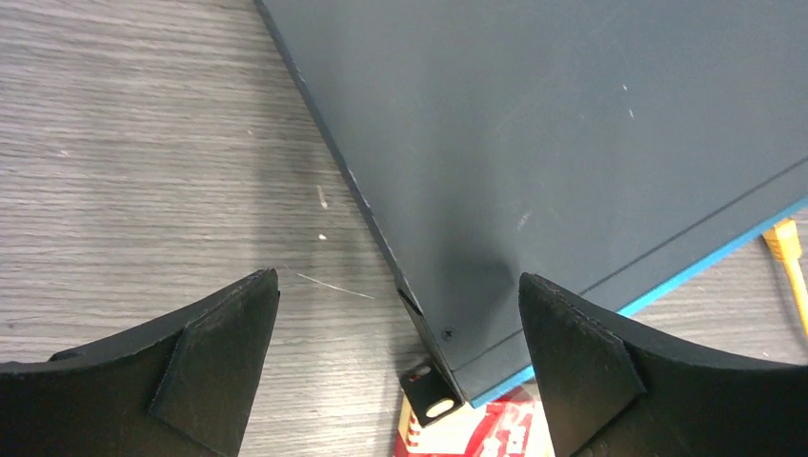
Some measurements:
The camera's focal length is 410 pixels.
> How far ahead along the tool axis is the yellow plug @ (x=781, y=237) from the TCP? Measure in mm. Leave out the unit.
58
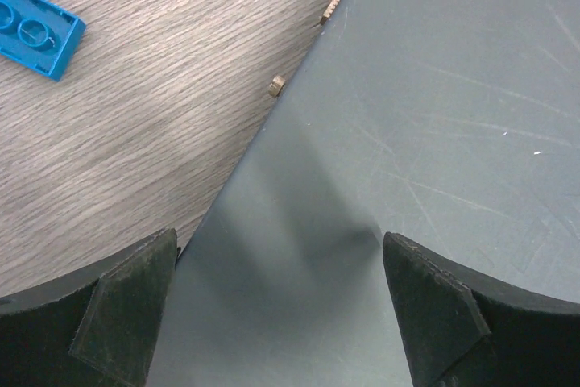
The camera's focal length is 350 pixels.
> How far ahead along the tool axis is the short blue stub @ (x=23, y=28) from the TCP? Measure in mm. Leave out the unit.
83
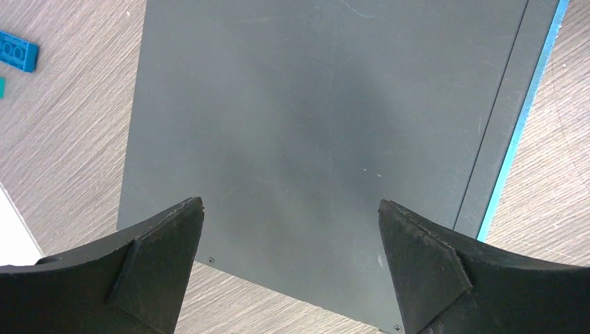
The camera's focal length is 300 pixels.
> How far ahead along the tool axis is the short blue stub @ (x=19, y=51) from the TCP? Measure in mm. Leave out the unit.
231
